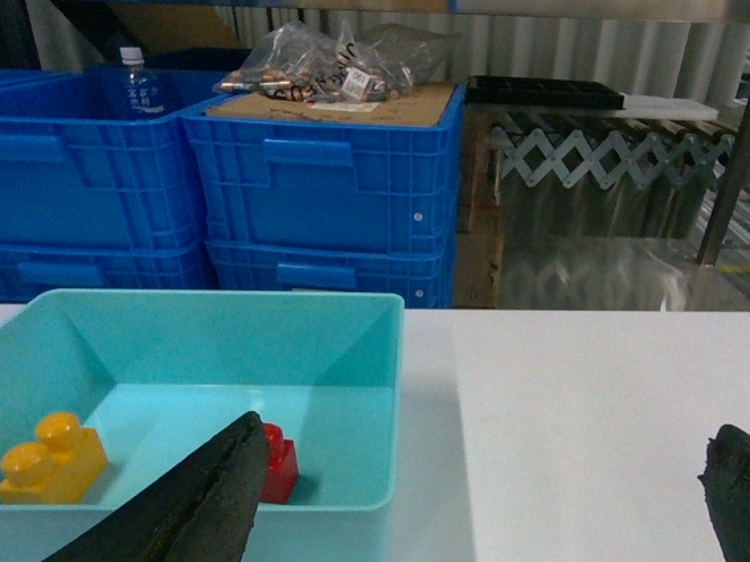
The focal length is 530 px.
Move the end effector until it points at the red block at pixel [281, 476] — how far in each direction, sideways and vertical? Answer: Left: 119 millimetres; down: 216 millimetres.
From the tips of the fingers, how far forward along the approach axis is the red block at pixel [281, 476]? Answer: 196 millimetres.
